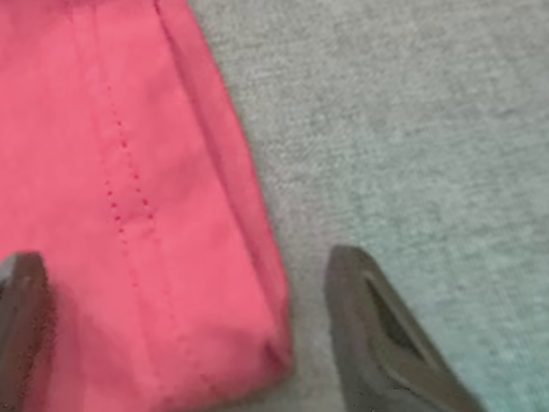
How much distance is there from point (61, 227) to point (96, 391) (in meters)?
0.028

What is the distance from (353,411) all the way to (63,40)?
0.086 metres

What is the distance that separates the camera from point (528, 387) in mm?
89

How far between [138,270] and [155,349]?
13 mm

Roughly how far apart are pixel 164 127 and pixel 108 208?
1.7 centimetres

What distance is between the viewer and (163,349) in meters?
0.091

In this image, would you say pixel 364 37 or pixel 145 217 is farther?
pixel 364 37

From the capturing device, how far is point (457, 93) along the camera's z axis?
11.9 cm

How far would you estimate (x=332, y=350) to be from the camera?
0.304ft

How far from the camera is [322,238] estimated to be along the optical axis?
10.4cm

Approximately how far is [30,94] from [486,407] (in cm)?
9.0

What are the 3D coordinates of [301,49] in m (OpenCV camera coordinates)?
(0.005, -0.029, 0.130)

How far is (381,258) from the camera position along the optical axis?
101 mm

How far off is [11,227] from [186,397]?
42 millimetres

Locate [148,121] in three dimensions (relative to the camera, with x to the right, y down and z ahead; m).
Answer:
(-0.021, -0.014, 0.114)

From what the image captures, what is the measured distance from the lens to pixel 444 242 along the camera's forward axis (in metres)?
0.102

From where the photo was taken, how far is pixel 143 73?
12.0 cm

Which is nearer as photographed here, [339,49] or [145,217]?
[145,217]

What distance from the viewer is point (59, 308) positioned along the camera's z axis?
0.320ft

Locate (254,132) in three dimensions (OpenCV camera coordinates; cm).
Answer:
(-0.4, -1.2, 11.8)
